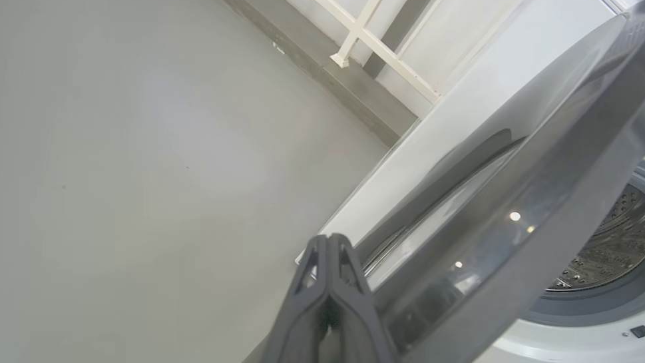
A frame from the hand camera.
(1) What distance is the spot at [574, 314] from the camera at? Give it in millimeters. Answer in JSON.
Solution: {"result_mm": 530}
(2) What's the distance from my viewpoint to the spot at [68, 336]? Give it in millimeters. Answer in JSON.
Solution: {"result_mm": 527}
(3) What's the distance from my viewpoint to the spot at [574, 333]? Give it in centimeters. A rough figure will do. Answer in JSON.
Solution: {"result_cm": 53}
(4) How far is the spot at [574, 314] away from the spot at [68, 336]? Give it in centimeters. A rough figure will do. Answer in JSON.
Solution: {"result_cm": 86}
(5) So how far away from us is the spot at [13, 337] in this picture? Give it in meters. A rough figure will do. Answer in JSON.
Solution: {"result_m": 0.49}
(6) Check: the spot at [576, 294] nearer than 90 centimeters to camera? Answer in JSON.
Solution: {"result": true}
